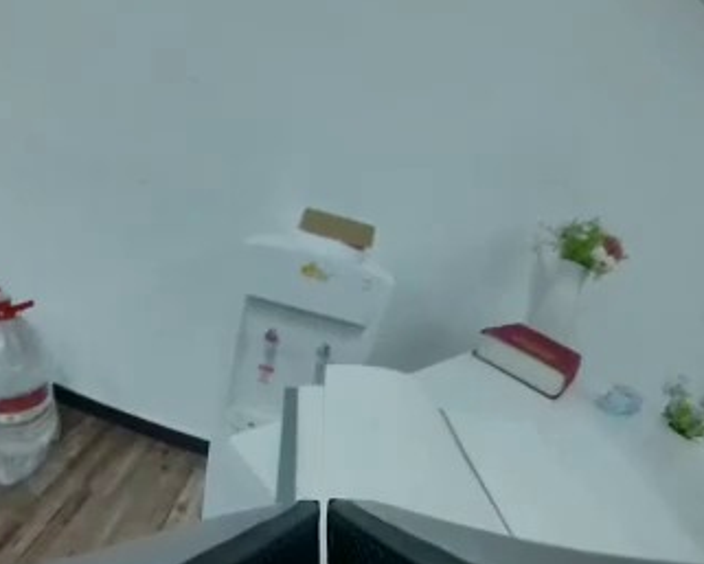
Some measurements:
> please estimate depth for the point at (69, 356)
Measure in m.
Around 1.03m.
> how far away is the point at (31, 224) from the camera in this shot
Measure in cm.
Around 92cm.
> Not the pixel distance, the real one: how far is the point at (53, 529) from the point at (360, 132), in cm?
Around 152cm.
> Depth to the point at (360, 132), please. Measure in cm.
Around 87cm.
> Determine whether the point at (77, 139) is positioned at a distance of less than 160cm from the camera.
Yes.
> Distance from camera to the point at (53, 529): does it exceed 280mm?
Yes.
